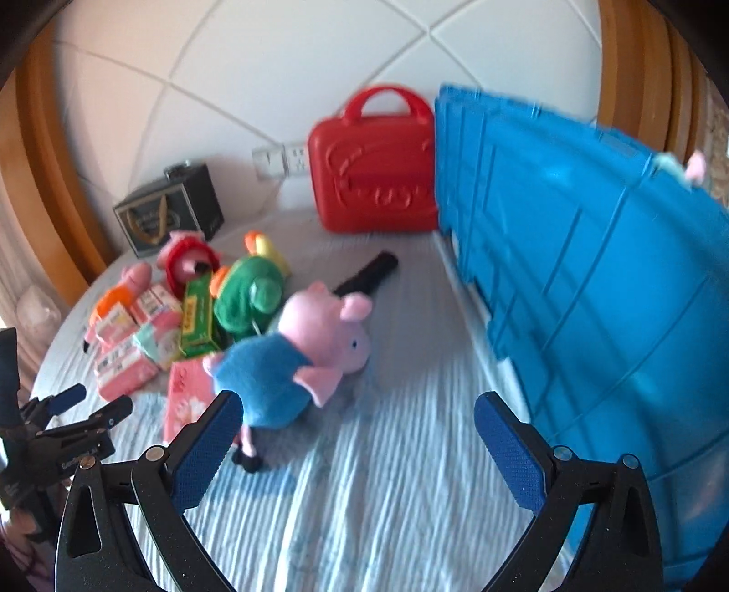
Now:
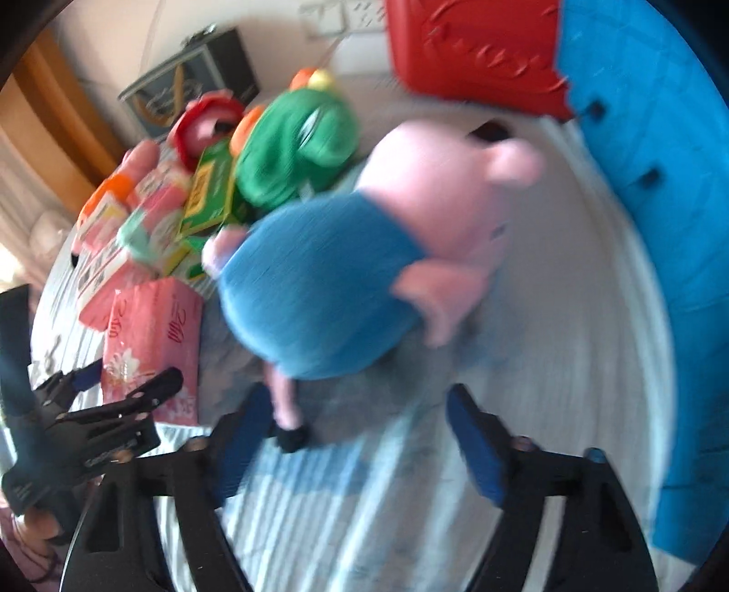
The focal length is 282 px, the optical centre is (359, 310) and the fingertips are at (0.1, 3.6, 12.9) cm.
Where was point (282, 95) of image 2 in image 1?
[239, 265]
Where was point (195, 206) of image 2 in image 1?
[188, 328]
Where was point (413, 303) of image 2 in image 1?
[305, 388]
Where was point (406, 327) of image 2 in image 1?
[307, 400]
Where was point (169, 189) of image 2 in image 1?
[170, 313]
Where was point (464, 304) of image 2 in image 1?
[330, 387]
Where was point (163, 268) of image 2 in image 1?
[164, 365]
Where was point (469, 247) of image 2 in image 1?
[333, 356]
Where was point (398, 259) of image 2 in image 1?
[295, 366]
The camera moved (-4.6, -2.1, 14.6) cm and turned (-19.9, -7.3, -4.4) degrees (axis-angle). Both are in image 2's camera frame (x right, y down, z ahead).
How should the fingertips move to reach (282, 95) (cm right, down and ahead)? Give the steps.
Match in image 1: (239, 265)
Lens distortion: too large to triangulate
Estimated depth ≈ 15.0 cm
Right of the camera ≈ -5.4 cm
Down from the camera ≈ -15.2 cm
From the fingertips = (right, down, depth) - fingertips = (-5.4, -15.2, 15.0) - (0.1, 3.6, 12.9) = (-5.5, -18.8, 2.1) cm
Between the fingers? no
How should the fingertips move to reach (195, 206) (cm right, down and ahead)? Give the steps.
Match in image 1: (188, 328)
Lens distortion: too large to triangulate
Estimated depth ≈ 20.1 cm
Right of the camera ≈ -14.2 cm
Down from the camera ≈ -8.9 cm
From the fingertips = (right, down, depth) - fingertips = (-14.2, -8.9, 20.1) - (0.1, 3.6, 12.9) = (-14.3, -12.5, 7.2) cm
Between the fingers? no
